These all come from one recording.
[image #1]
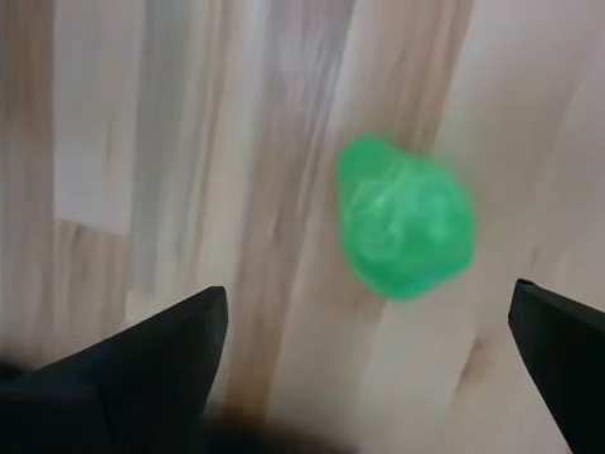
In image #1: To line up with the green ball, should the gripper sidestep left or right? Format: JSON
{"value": "right"}
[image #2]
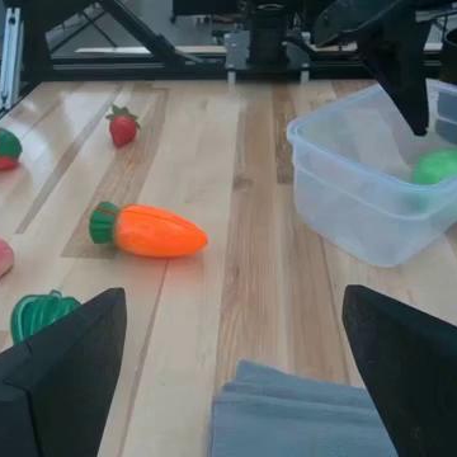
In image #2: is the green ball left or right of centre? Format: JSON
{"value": "right"}
